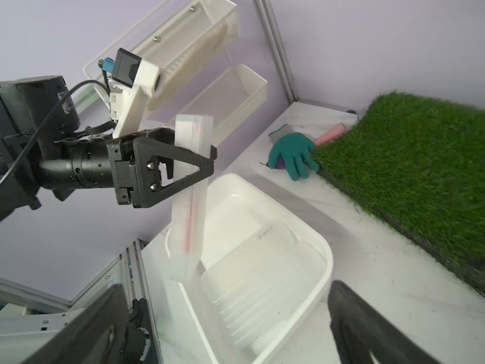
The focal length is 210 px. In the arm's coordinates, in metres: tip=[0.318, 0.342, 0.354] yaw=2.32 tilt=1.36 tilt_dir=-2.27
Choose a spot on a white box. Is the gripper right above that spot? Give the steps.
White box: at (327, 250)
Spot straight below the gripper: below the picture
Offset right in the picture: about 0.049 m
Offset up in the picture: about 0.140 m
Picture right, in the arm's axes = (cos(yaw), sin(yaw)) = (cos(2.32), sin(2.32)) = (-0.681, 0.732)
Picture up, in the arm's axes = (-sin(yaw), cos(yaw)) = (-0.732, -0.681)
Move = offset right * picture right + offset up * picture up = 0.049 * (-0.681, 0.732) + 0.140 * (-0.732, -0.681) = (-0.136, -0.059) m
Target = tip + move = (0.318, 0.342) + (-0.136, -0.059) = (0.182, 0.283) m
Distance to move = sqrt((-0.136)^2 + (-0.059)^2) = 0.148 m
Lined up (within 0.02 m)? 0.148 >= 0.02, so no
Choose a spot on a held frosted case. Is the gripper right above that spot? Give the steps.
Held frosted case: at (190, 198)
Spot straight below the gripper: below the picture
Offset right in the picture: about -0.073 m
Offset up in the picture: about 0.129 m
Picture right, in the arm's axes = (cos(yaw), sin(yaw)) = (cos(2.32), sin(2.32)) = (-0.681, 0.732)
Picture up, in the arm's axes = (-sin(yaw), cos(yaw)) = (-0.732, -0.681)
Move = offset right * picture right + offset up * picture up = -0.073 * (-0.681, 0.732) + 0.129 * (-0.732, -0.681) = (-0.045, -0.141) m
Target = tip + move = (0.318, 0.342) + (-0.045, -0.141) = (0.273, 0.201) m
Distance to move = sqrt((-0.045)^2 + (-0.141)^2) = 0.148 m
Lined up (within 0.02 m)? 0.148 >= 0.02, so no
